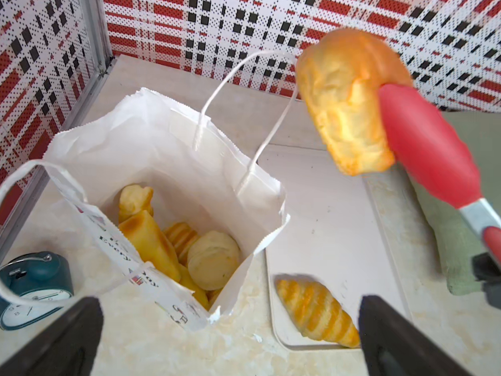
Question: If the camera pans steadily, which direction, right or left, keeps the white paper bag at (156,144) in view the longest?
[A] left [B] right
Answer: [A]

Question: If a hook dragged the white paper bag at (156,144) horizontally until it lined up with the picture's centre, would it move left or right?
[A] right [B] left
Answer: [A]

